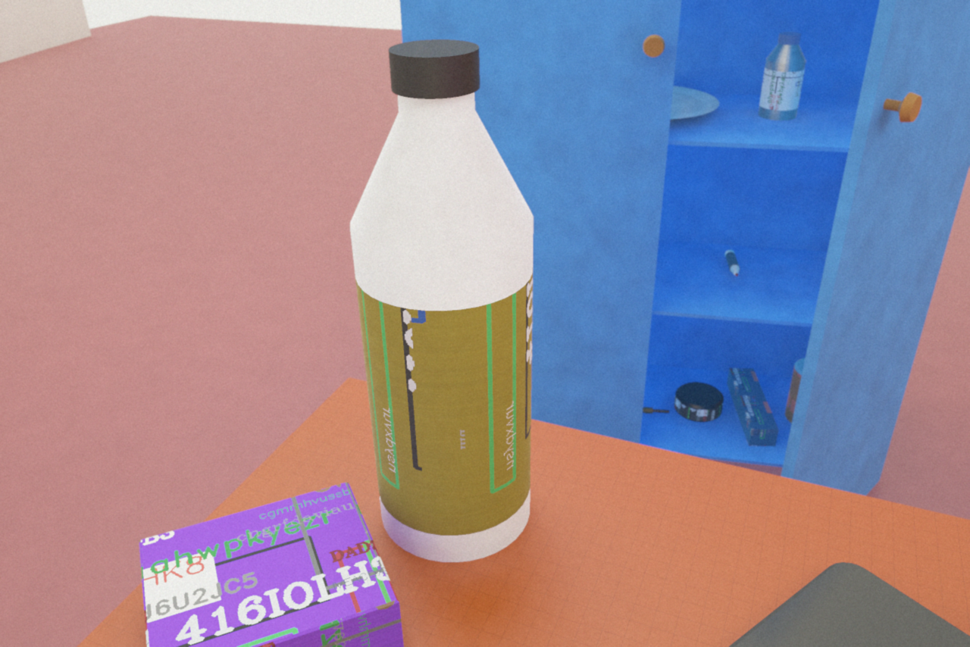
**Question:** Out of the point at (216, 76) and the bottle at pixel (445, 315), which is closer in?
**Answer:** bottle at pixel (445, 315)

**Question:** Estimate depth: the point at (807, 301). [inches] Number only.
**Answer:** 49.8

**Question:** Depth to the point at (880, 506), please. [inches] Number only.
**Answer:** 14.2

